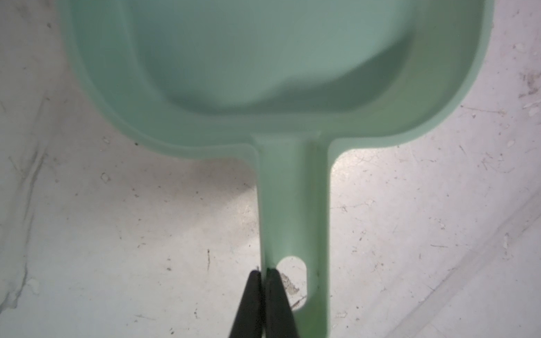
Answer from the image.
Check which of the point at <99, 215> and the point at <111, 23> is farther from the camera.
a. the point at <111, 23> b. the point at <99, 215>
b.
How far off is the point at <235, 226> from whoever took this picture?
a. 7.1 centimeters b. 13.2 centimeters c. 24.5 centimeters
b.
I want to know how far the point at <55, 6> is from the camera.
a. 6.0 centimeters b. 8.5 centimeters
b.
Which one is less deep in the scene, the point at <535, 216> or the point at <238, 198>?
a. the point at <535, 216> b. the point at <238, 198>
b.
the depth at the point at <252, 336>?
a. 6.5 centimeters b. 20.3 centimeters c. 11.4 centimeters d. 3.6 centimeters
a.
